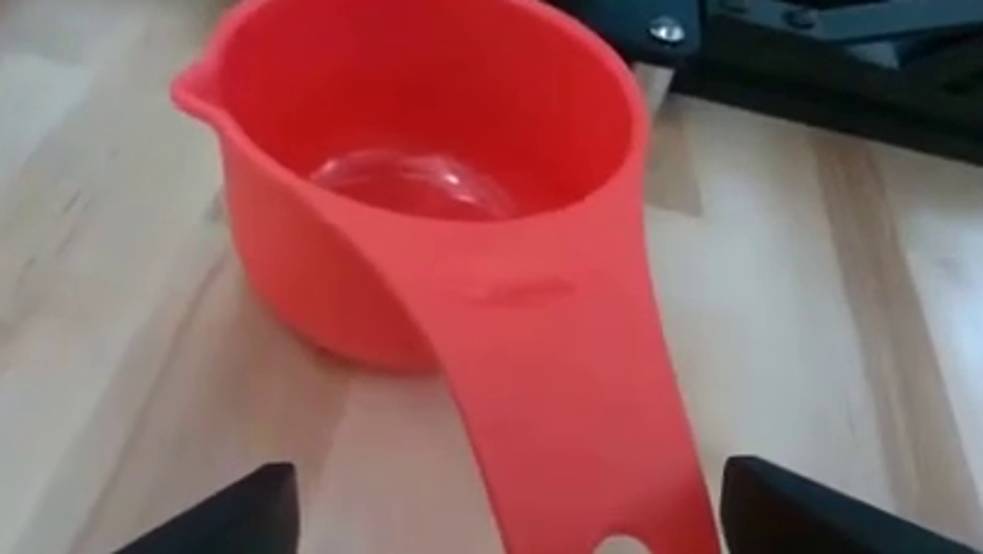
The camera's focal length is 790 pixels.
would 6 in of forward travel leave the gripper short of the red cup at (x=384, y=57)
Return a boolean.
False
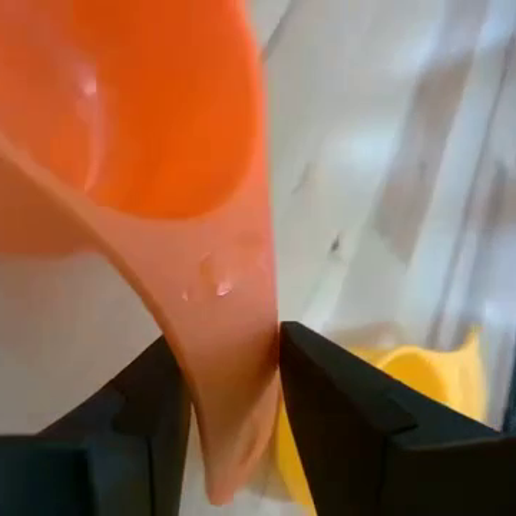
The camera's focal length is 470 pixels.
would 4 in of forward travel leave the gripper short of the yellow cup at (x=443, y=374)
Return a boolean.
False
